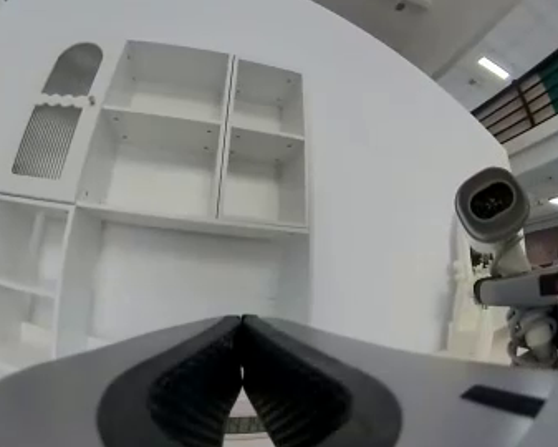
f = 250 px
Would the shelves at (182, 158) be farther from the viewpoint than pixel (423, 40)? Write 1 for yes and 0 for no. 0
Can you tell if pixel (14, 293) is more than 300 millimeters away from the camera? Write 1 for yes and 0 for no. 1
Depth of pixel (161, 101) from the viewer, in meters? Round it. 0.90 meters
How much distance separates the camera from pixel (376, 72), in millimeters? 1368 millimeters
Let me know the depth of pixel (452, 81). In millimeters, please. 4703 millimeters
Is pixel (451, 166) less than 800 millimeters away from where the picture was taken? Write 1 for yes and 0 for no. 0
